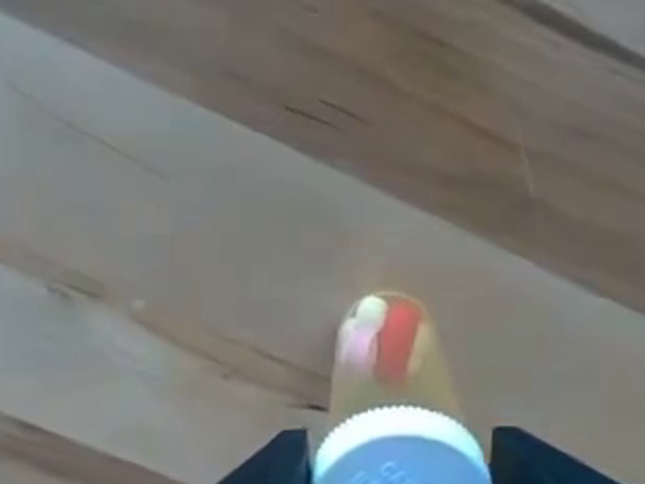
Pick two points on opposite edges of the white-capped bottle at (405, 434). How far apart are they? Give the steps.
Real size ~ 2.0 cm
Edges: (322, 437), (471, 432)
Size in the image = sqrt((471 - 322)**2 + (437 - 432)**2) = 149 px
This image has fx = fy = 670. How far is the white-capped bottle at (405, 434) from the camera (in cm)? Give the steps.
Distance = focal length * real size / size in the image = 670 * 2.0 / 149 = 9.0 cm
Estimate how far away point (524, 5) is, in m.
0.125
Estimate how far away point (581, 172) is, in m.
0.138
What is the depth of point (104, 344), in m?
0.155
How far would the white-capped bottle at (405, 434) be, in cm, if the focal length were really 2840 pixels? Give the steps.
Distance = focal length * real size / size in the image = 2840 * 2.0 / 149 = 38.1 cm
